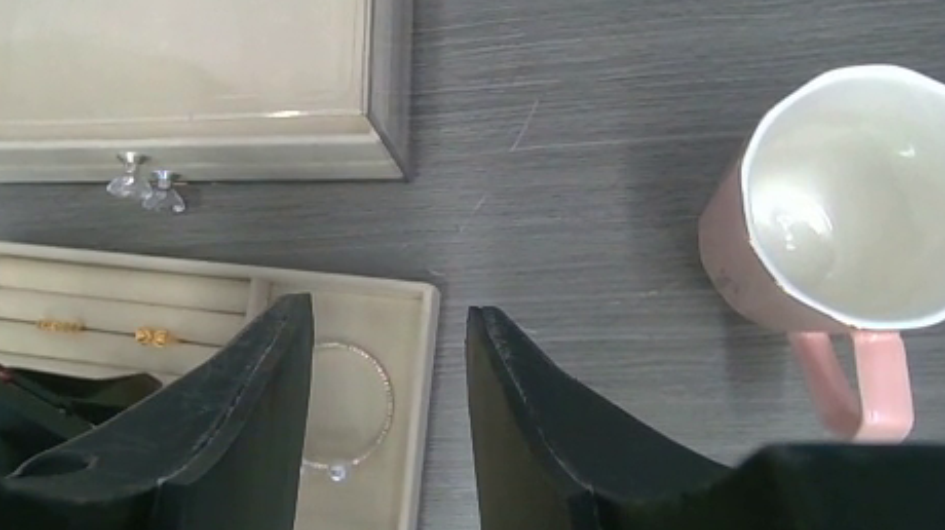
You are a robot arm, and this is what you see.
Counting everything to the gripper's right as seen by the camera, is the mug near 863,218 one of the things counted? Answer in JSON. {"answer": "yes"}
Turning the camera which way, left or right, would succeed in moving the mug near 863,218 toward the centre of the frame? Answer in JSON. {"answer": "right"}
